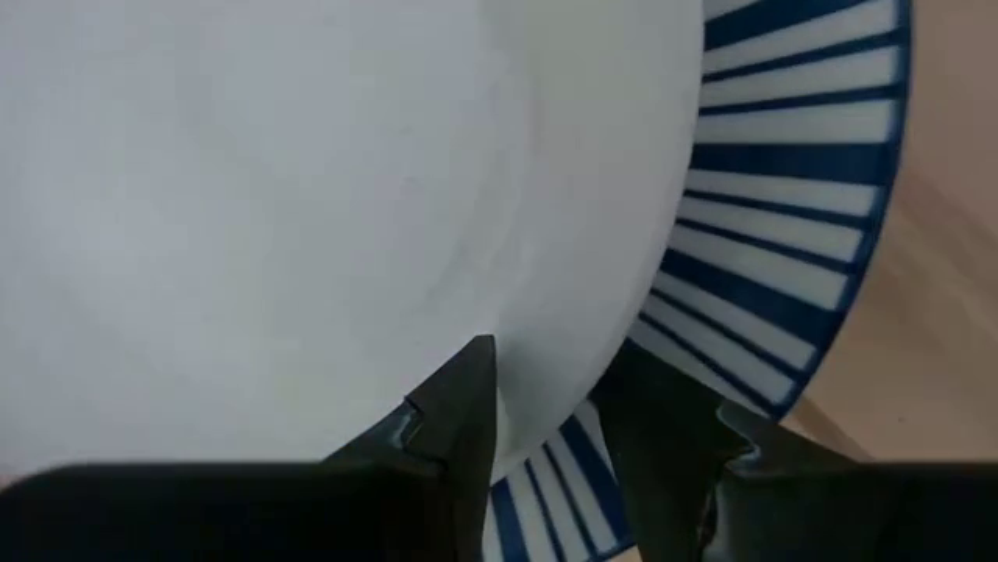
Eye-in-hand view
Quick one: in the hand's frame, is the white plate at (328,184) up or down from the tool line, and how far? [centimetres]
up: 3.3

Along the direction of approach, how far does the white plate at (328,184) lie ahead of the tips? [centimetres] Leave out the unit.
3.7

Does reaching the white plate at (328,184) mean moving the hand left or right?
left

